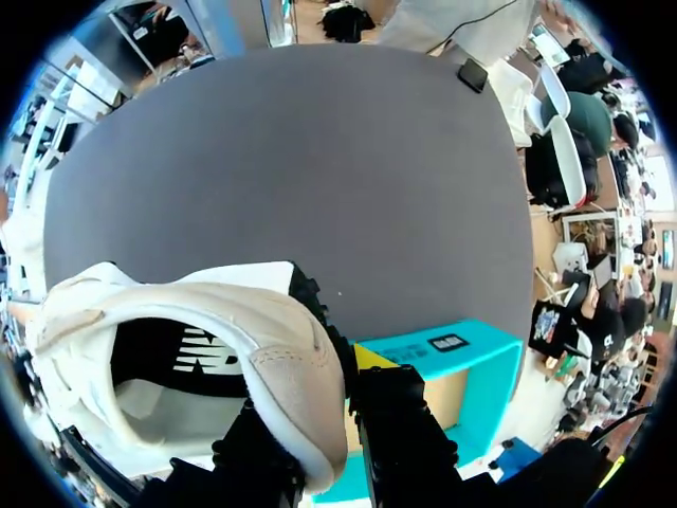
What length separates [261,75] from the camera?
1.071 feet

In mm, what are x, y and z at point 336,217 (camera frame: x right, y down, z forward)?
(1, -66, 351)

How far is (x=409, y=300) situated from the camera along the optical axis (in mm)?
366

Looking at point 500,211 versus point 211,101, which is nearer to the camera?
point 211,101

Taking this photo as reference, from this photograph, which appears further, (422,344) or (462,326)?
(462,326)

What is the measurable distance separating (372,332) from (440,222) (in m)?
0.228

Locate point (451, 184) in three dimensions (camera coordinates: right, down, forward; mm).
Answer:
(218, -142, 368)

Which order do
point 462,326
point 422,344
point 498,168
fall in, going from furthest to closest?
point 498,168, point 462,326, point 422,344

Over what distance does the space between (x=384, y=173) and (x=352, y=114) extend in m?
0.128

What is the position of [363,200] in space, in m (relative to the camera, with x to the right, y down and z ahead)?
(0.044, -0.096, 0.354)

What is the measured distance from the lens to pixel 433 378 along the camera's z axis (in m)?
0.226

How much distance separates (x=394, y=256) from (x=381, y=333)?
133 mm

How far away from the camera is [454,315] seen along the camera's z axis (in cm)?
37.6

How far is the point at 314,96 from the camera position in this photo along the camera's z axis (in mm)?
339

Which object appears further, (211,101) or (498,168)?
(498,168)

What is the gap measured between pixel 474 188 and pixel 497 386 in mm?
387

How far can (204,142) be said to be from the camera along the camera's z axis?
0.324m

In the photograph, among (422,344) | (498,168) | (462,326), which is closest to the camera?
(422,344)

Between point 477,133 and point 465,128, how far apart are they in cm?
3.5

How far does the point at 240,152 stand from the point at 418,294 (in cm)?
39.6

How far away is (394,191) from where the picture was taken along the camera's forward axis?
358 mm

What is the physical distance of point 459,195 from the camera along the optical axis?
370 mm

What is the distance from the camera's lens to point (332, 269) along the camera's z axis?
35.3cm
